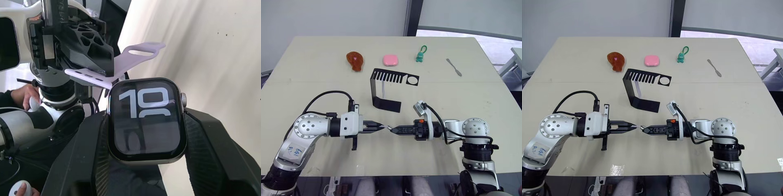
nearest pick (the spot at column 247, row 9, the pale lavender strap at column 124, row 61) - the pale lavender strap at column 124, row 61
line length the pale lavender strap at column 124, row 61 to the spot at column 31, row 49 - 3.1 in
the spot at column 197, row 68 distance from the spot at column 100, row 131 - 6.7 in
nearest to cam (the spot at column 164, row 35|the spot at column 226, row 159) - the spot at column 226, row 159
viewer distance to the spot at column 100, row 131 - 3.1 in
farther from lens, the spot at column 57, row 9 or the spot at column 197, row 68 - the spot at column 197, row 68
